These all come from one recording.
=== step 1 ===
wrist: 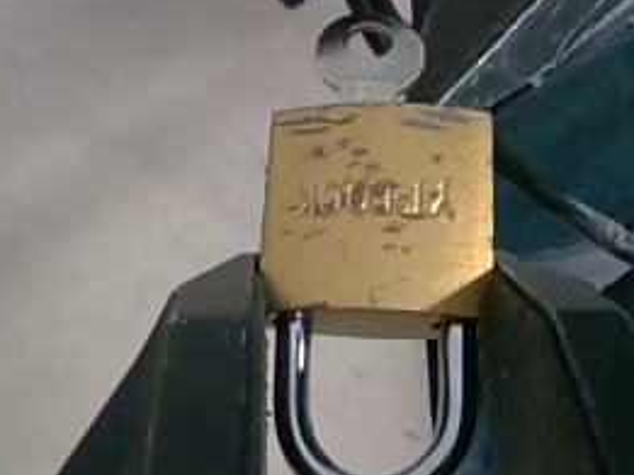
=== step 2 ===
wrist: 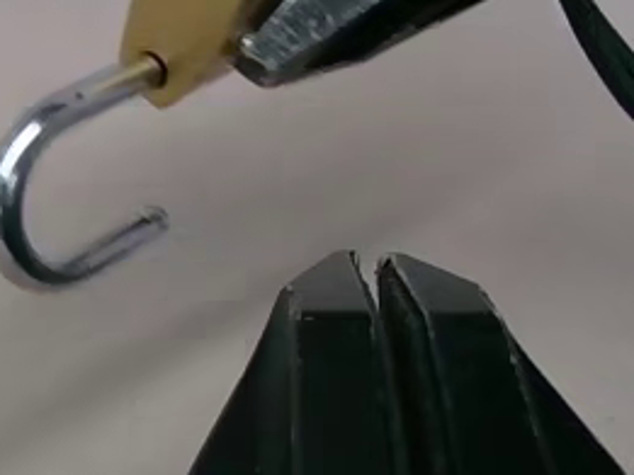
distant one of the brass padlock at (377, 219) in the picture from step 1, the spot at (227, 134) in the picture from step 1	spot at (227, 134) in the picture from step 1
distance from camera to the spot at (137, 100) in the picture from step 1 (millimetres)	242
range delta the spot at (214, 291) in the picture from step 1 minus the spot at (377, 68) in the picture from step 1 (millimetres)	-20
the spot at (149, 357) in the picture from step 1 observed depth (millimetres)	77
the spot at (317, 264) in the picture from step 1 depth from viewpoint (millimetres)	95
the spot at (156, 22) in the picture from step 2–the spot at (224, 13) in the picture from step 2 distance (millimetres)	10
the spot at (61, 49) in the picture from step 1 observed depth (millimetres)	233
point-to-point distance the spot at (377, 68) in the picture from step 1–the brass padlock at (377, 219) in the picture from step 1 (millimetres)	21
